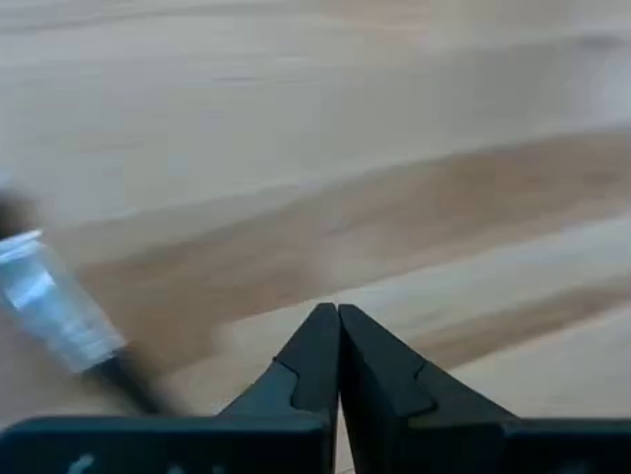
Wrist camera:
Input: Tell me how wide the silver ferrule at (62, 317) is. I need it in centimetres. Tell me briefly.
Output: Somewhere near 2.0 cm.
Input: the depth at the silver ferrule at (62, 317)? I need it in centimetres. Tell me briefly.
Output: Roughly 14.3 cm from the viewpoint.
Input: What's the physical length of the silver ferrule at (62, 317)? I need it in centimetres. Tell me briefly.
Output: Looks like 4.9 cm.
